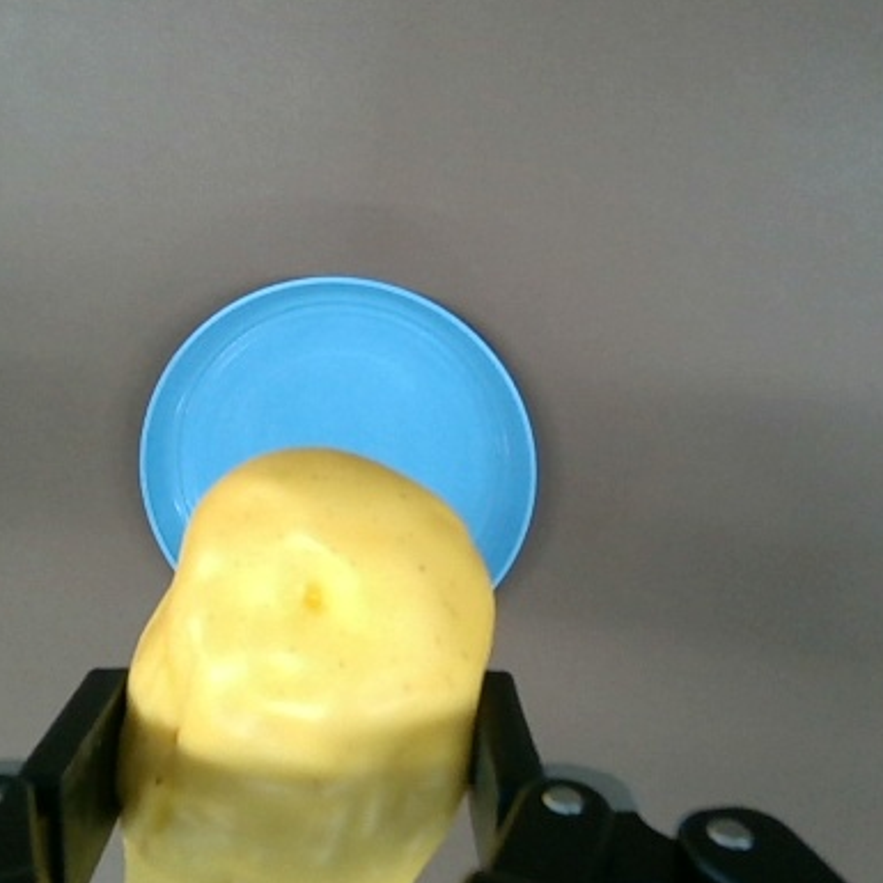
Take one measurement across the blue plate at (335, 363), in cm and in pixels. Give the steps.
Actual size ~ 19.2 cm
Edge pixels: (147, 413), (532, 437)
Size in the image = sqrt((532 - 147)**2 + (437 - 413)**2) = 386 px
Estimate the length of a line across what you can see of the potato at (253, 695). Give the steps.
Actual size ~ 5.4 cm
Edge pixels: (132, 674), (468, 734)
Size in the image = sqrt((468 - 132)**2 + (734 - 674)**2) = 341 px
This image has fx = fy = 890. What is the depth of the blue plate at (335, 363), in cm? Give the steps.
Depth = focal length * actual size / size in the image = 890 * 19.2 / 386 = 44.3 cm
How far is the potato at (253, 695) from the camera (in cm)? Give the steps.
Depth = focal length * actual size / size in the image = 890 * 5.4 / 341 = 14.1 cm
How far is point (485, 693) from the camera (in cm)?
14.3
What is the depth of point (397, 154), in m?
0.43
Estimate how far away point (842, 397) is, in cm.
43.9
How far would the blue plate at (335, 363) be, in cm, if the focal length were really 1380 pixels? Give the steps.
Depth = focal length * actual size / size in the image = 1380 * 19.2 / 386 = 68.6 cm
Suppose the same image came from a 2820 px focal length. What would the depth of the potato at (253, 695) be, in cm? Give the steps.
Depth = focal length * actual size / size in the image = 2820 * 5.4 / 341 = 44.7 cm
